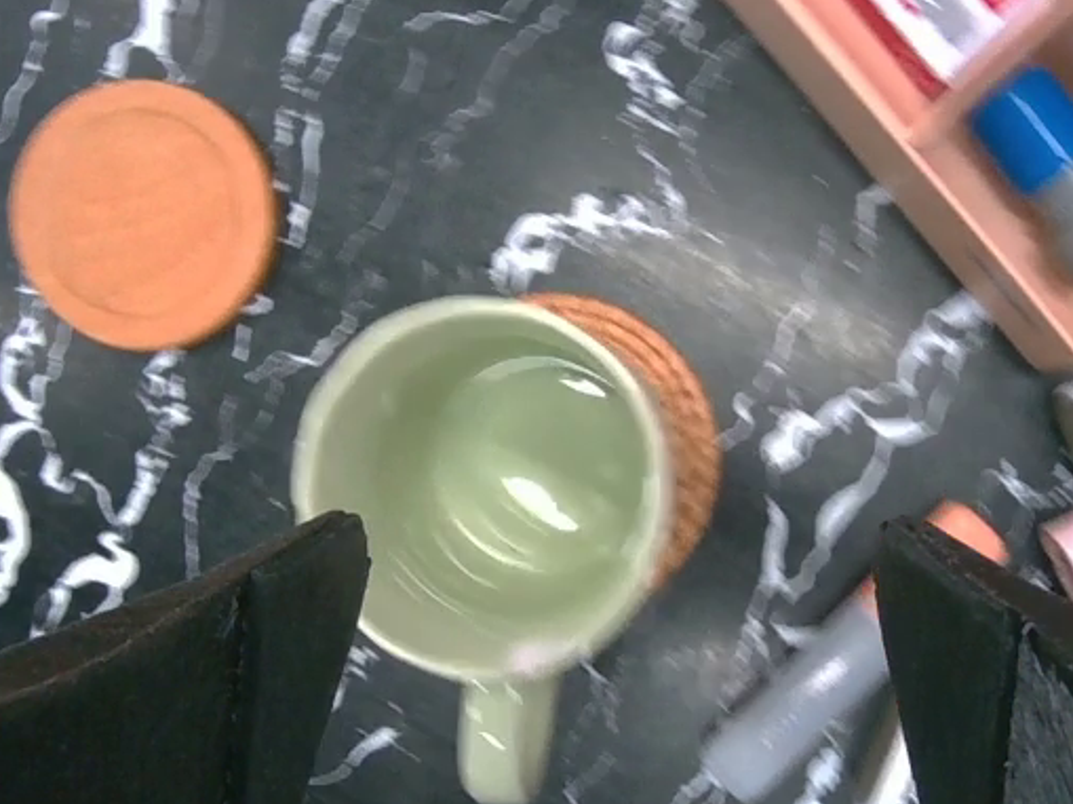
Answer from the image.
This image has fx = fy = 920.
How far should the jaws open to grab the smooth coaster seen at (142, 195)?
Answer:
3.6 inches
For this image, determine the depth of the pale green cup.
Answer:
11.5 inches
